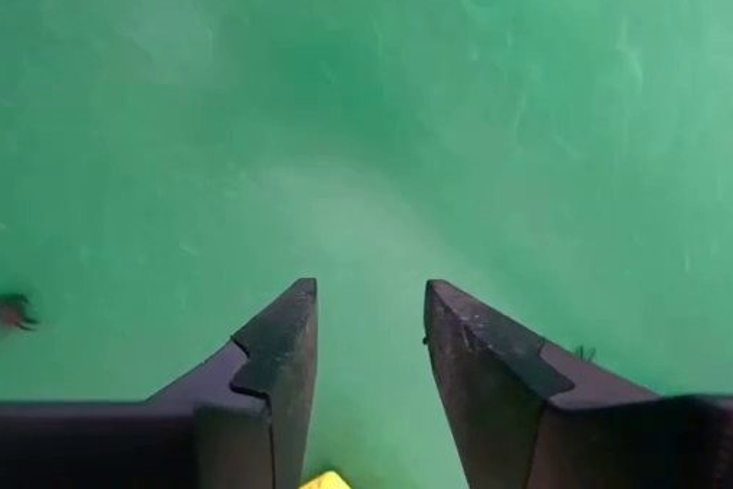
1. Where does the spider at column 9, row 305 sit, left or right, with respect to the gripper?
left
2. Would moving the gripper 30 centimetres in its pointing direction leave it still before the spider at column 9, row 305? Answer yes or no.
No
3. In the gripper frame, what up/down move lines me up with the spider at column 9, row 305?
Down by 7.4 centimetres
